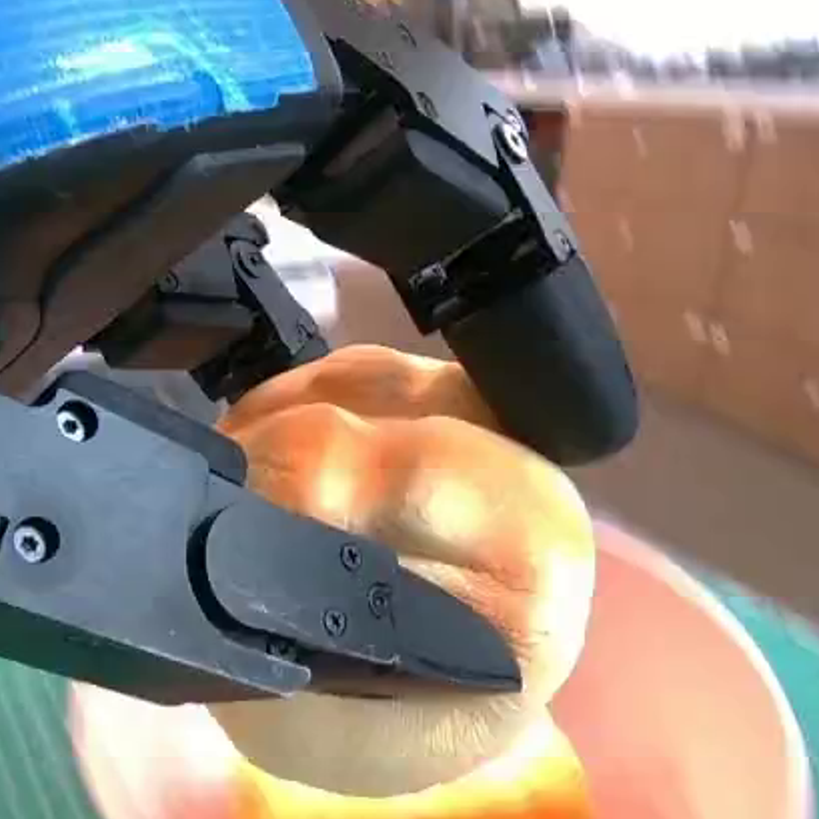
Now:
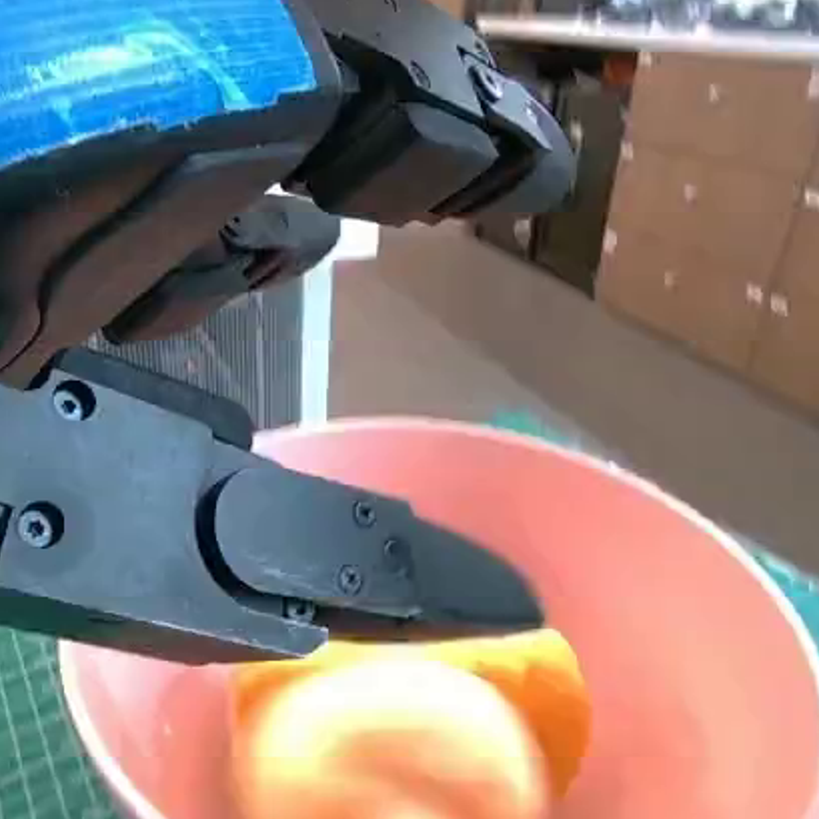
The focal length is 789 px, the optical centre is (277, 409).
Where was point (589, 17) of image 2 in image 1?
[517, 75]
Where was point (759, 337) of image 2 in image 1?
[704, 367]
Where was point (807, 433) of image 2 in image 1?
[761, 457]
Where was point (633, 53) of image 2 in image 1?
[562, 109]
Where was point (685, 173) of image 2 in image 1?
[622, 211]
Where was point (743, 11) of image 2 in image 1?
[660, 67]
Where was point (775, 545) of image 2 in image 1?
[742, 570]
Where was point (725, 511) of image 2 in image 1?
[691, 540]
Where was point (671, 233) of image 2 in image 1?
[614, 273]
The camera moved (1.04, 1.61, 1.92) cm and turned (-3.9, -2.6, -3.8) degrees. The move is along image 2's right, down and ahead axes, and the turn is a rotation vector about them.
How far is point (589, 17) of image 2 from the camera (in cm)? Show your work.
In image 1: (517, 75)
Lens distortion: small
Without the rotation = (517, 75) rotated by (3.9, 2.6, 3.8) degrees = (590, 23)
Parallax in y = 23 − 17 = 6 px, too small to triangulate
Estimated depth ≈ 266.4 cm
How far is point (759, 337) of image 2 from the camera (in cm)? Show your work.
In image 1: (704, 367)
Lens distortion: small
Without the rotation = (704, 367) rotated by (3.9, 2.6, 3.8) degrees = (757, 342)
Parallax in y = 342 − 337 = 5 px, too small to triangulate
Estimated depth ≈ 211.2 cm
